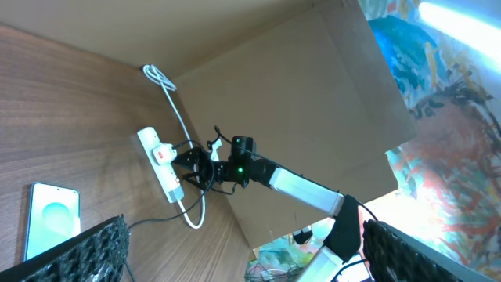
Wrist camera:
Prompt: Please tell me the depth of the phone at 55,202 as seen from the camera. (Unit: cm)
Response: 35.6

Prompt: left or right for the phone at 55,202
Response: left

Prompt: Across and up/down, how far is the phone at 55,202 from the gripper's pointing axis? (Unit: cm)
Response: 27.8 left; 16.2 down

